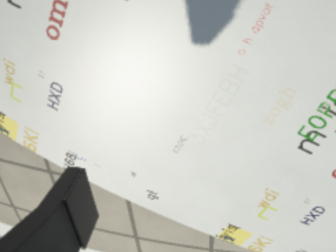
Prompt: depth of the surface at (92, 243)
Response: 0.279 metres.

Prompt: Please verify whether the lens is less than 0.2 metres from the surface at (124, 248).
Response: No.

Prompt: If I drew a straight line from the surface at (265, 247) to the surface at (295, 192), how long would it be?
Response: 0.060 metres.

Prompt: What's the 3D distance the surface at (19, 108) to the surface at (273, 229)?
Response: 0.174 metres.

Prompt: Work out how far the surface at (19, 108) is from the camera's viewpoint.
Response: 0.206 metres.

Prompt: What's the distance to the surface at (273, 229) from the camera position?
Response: 0.215 metres.

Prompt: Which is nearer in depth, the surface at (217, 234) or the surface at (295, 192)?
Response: The surface at (295, 192).

